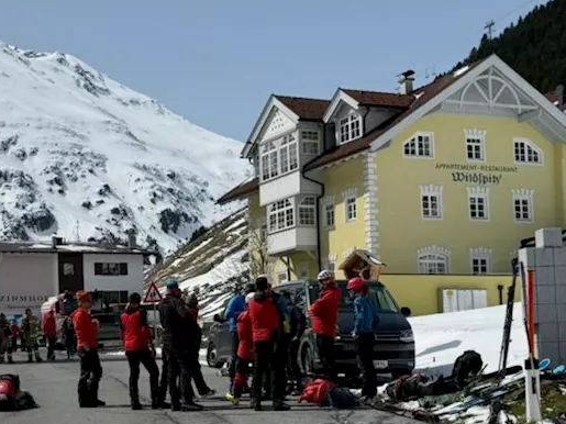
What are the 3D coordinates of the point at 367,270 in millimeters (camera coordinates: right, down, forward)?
(2324, 1645, 30569)

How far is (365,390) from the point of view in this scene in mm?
15926

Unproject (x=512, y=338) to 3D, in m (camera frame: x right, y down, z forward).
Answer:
(4.37, 2.44, 21.36)

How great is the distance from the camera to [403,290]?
39.8m

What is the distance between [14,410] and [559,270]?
8.38m

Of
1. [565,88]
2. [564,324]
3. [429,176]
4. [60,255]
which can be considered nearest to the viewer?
[564,324]

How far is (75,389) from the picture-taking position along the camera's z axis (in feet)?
70.7

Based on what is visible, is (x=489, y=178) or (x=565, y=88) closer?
(x=489, y=178)

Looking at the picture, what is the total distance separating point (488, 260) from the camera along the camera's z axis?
147ft

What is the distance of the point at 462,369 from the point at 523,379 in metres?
2.46

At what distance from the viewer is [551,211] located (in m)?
46.4

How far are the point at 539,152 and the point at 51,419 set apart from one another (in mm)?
34801

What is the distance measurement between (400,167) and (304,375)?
2519cm

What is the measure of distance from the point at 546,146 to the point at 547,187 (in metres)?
1.74

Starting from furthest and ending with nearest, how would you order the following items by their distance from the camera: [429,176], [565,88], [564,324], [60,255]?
1. [60,255]
2. [565,88]
3. [429,176]
4. [564,324]

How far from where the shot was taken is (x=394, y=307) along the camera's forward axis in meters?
18.5

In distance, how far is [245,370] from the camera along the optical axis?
56.5 feet

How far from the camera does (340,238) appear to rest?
4469 cm

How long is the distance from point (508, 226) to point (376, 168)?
6789 millimetres

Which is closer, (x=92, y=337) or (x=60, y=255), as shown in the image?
(x=92, y=337)

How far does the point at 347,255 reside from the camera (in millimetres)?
43486

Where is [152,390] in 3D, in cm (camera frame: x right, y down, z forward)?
(-202, 276, 1656)

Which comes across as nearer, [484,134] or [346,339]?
[346,339]
